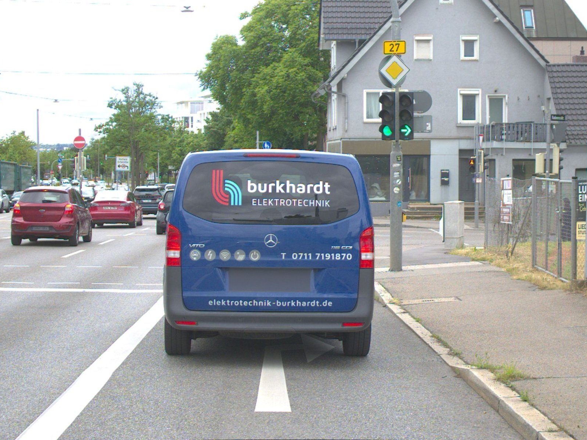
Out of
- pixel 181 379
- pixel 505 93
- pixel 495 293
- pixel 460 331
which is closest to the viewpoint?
pixel 181 379

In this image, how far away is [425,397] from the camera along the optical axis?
9392 mm

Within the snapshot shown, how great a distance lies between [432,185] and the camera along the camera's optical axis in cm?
5826

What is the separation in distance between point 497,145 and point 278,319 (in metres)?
46.2

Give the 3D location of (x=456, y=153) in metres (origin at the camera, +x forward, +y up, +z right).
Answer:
(58.06, 3.05, 7.52)

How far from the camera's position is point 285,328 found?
404 inches

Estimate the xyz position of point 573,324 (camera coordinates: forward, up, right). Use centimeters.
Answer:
(1348, -111, 300)

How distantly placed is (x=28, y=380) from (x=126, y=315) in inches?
208

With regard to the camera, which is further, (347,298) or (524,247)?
(524,247)

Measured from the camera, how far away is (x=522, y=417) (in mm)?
8064

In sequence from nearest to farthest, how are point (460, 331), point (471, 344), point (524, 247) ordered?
1. point (471, 344)
2. point (460, 331)
3. point (524, 247)

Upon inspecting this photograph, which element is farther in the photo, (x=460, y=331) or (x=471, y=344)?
(x=460, y=331)

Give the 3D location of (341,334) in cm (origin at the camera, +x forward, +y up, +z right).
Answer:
(1023, -93, 39)

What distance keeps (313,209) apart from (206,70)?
68024 millimetres

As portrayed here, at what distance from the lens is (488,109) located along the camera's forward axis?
58.2 metres

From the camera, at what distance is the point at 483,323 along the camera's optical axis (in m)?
14.1

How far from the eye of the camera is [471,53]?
57.9m

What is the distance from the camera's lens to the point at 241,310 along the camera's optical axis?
33.6 feet

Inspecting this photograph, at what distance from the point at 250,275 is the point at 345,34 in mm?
51327

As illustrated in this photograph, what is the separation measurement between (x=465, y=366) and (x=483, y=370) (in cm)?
108

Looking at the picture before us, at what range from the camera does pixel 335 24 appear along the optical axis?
64.7 m

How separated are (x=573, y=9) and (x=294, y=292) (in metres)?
69.4
